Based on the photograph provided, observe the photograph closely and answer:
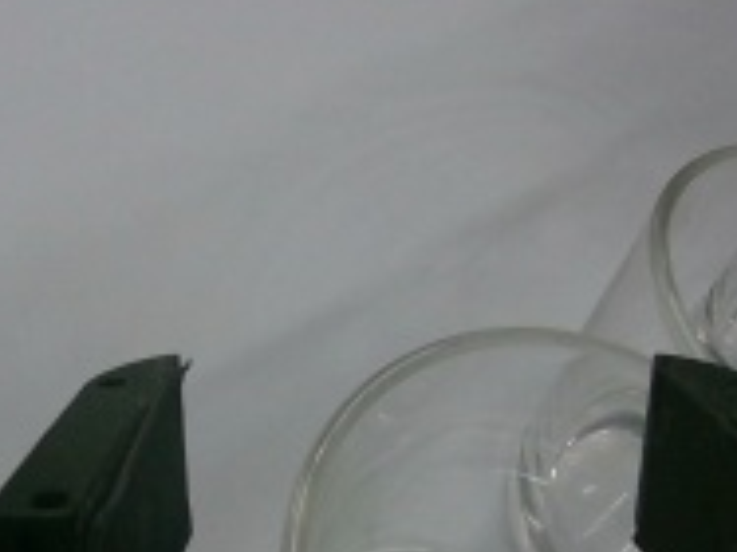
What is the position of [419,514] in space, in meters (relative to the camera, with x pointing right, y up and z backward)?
(0.012, -0.055, -0.192)

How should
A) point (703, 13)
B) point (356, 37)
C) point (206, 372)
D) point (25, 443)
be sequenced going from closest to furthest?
point (25, 443), point (206, 372), point (356, 37), point (703, 13)

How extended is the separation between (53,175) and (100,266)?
3.3 centimetres

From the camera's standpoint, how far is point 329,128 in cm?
26.6

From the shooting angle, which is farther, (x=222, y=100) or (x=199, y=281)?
(x=222, y=100)

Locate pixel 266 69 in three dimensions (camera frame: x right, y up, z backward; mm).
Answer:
(-33, 65, -277)

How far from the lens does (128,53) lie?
26.7cm

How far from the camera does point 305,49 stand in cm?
28.7

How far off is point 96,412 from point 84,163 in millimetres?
164

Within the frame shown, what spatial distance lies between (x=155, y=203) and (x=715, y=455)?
178 millimetres

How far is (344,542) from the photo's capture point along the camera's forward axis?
18.4cm

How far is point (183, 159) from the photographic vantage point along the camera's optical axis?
9.62 inches

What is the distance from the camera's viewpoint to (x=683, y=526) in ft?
0.300

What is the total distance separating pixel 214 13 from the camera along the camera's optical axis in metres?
0.288

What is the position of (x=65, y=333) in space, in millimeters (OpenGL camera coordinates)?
(-72, -14, -200)

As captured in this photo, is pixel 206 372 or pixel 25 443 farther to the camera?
pixel 206 372

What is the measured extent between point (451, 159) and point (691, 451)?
0.187 meters

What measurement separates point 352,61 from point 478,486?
0.501 ft

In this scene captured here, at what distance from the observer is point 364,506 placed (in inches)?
7.46

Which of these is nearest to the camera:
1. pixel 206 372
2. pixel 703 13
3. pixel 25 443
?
pixel 25 443

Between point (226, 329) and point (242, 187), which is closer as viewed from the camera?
point (226, 329)

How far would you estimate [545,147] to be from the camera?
0.927 ft

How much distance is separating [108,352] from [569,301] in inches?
4.99
